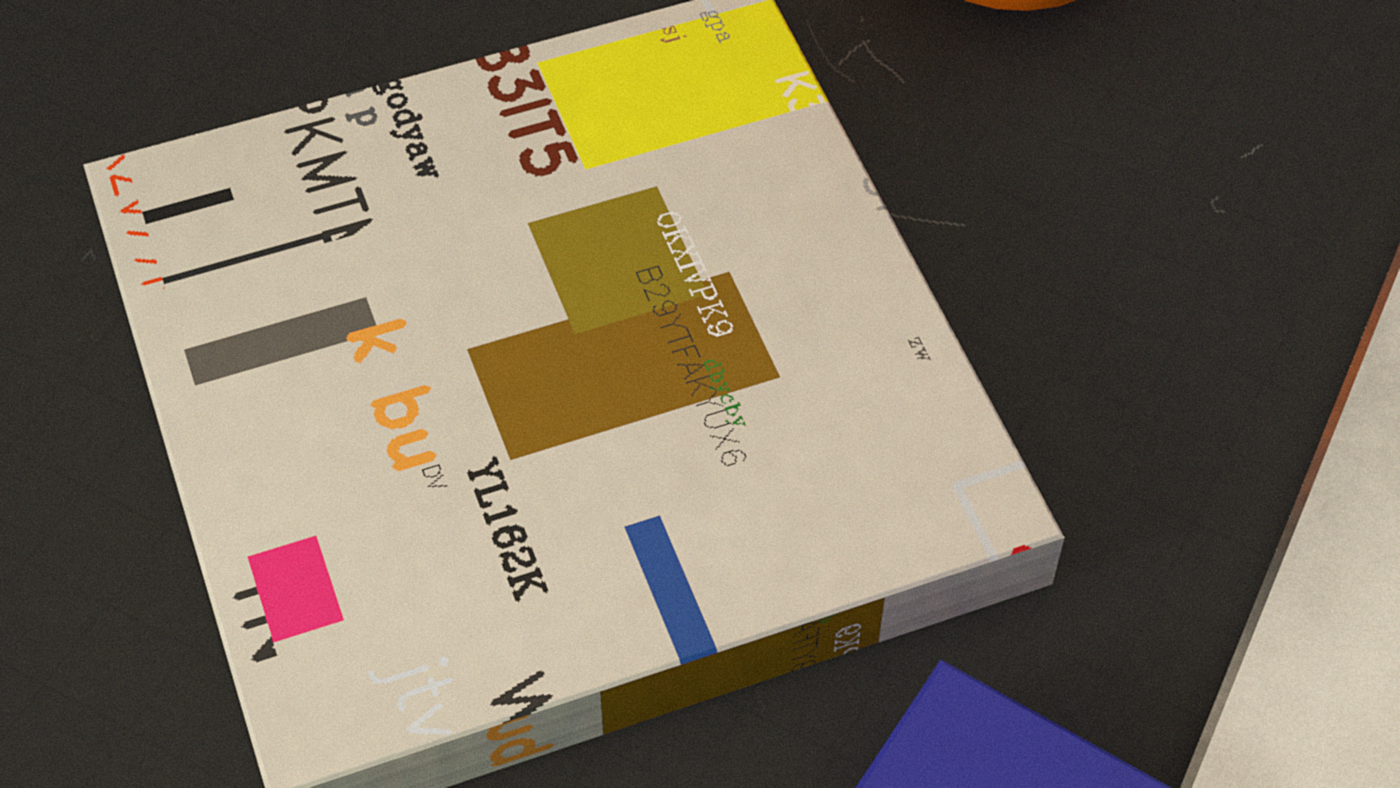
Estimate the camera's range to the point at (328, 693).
44.4cm

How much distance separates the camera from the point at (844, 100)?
55.8cm

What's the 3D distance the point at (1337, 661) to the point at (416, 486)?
18.7cm

